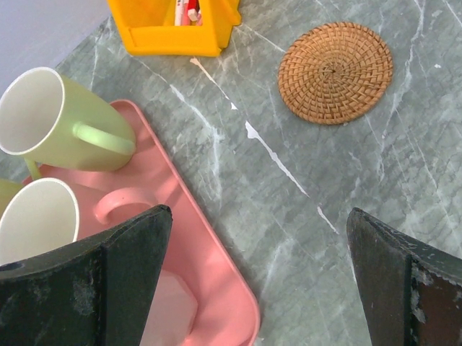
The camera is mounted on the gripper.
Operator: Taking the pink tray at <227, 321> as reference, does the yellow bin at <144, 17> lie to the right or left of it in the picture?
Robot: Left.
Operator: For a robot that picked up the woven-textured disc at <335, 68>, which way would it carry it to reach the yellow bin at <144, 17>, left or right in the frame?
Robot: Left.
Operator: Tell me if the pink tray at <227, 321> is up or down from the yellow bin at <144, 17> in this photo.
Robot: Down.
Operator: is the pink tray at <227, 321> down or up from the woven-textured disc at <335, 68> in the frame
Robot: Down.
